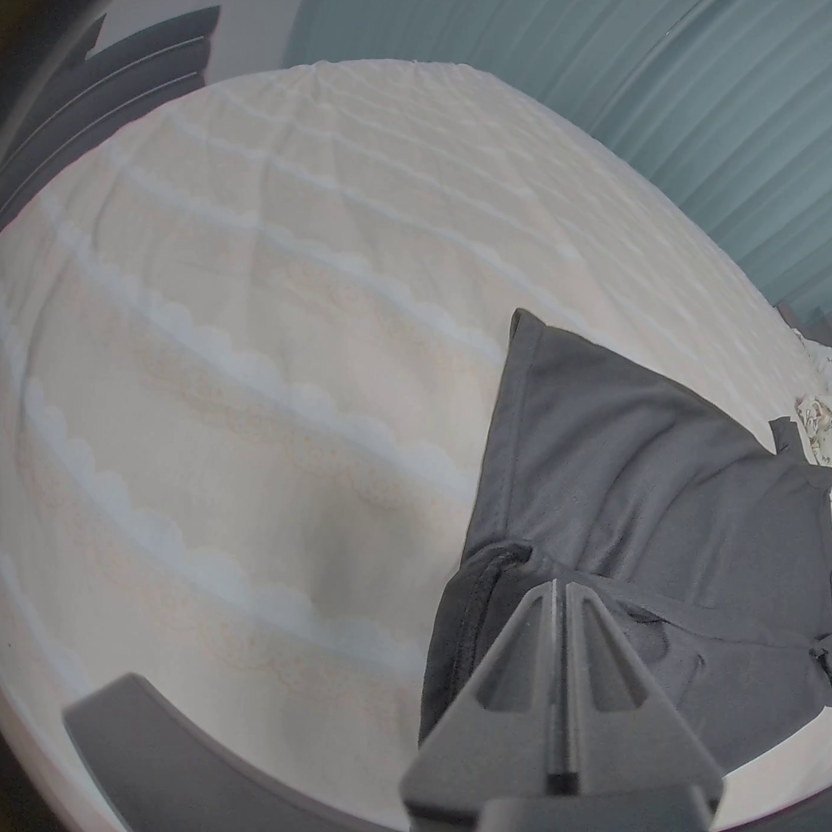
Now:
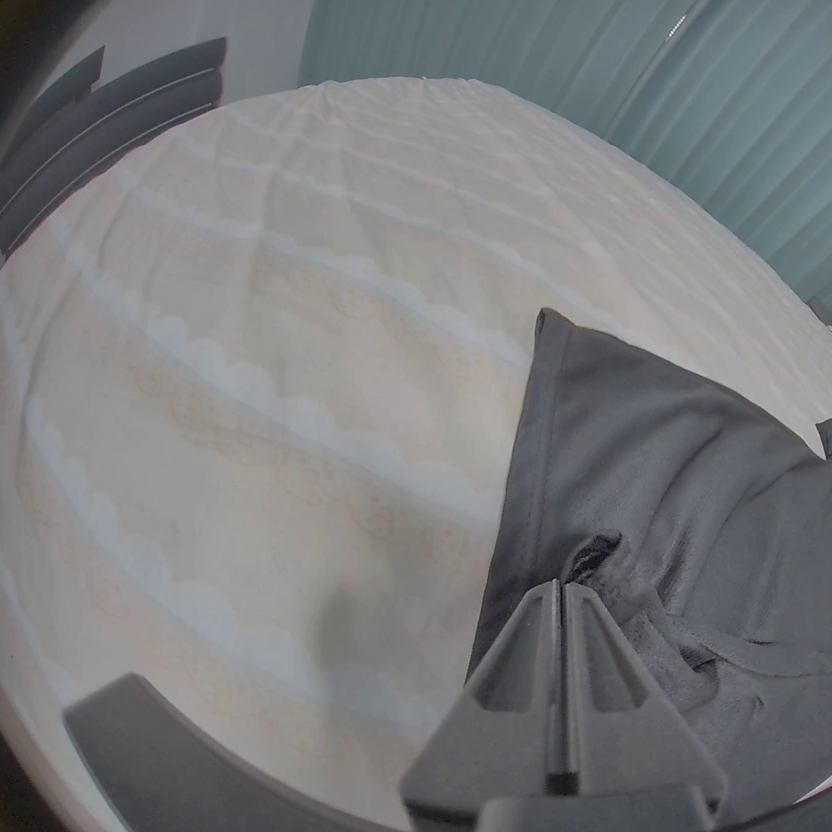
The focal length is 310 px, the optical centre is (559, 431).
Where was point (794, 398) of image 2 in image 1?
[748, 397]
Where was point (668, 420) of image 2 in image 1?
[625, 412]
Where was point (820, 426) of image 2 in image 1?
[773, 423]
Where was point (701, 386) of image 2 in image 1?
[657, 383]
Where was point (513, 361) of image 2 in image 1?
[490, 356]
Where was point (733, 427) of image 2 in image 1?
[685, 421]
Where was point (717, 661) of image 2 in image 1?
[662, 622]
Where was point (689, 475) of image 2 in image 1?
[641, 460]
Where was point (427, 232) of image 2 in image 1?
[415, 230]
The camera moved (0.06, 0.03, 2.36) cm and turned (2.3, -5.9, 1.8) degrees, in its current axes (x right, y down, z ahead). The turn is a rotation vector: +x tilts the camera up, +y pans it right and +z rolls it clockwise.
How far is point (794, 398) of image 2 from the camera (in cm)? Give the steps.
Match in image 1: (748, 397)
Lens distortion: too large to triangulate
Estimated depth ~ 34.4 cm
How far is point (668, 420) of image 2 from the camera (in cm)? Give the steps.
Match in image 1: (625, 412)
Lens distortion: small
With the camera's turn undone = (625, 412) rotated by (-2.3, 5.9, -1.8) degrees = (659, 421)
Disparity in x = 659 - 668 = -9 px, too small to triangulate
Estimated depth ~ 17.8 cm
